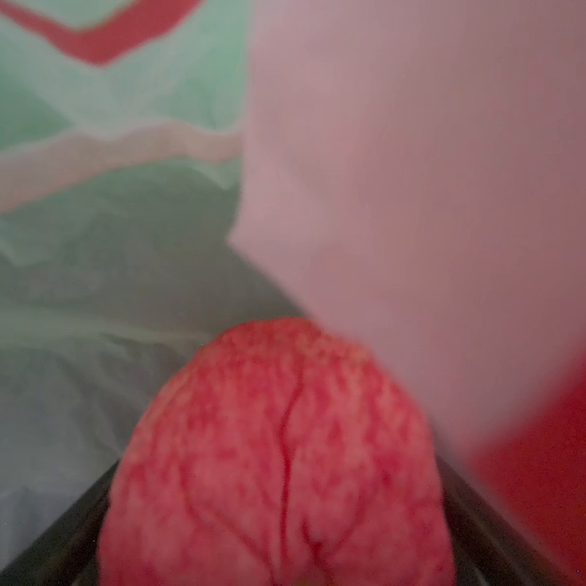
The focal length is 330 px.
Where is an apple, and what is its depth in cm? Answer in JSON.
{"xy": [276, 406], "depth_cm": 7.0}
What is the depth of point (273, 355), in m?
0.076
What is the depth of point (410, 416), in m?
0.071
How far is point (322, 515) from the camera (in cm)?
6.1
